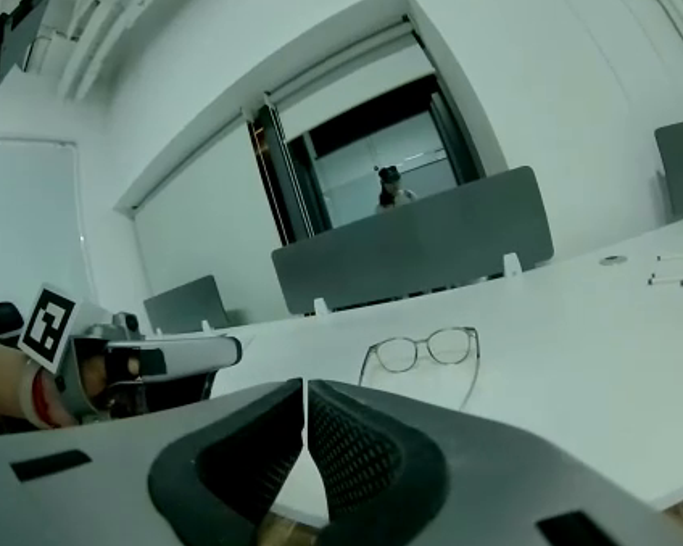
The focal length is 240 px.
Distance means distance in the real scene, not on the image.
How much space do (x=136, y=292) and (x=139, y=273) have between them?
159 millimetres

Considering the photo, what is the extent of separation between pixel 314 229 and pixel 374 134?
630 mm

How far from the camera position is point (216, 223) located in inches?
47.05

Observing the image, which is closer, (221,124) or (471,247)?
(471,247)

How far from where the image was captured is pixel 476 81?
573 millimetres

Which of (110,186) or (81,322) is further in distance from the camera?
(110,186)

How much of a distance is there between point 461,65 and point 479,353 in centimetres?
79.8

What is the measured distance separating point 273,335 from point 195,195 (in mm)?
1033

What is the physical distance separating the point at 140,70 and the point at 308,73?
1.475 m

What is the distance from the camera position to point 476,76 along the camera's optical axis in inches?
22.43

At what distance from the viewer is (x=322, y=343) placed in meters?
0.566

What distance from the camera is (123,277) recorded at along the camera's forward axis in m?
1.398

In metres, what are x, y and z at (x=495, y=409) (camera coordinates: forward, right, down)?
(0.224, 0.165, 0.143)

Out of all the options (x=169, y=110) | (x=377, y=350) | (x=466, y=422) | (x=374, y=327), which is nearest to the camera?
(x=466, y=422)

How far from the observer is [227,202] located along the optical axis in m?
1.146

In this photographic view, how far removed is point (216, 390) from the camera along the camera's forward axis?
0.428 metres

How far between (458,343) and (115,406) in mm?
450

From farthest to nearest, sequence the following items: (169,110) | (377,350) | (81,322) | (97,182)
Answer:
1. (97,182)
2. (169,110)
3. (377,350)
4. (81,322)

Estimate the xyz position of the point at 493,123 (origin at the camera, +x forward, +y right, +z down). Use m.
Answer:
(0.587, 0.453, -0.419)

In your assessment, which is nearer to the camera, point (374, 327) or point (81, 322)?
point (81, 322)

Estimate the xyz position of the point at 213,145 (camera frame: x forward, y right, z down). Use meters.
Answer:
(1.119, -0.693, -0.707)

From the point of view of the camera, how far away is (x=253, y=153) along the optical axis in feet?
3.431

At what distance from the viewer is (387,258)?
2.285 ft
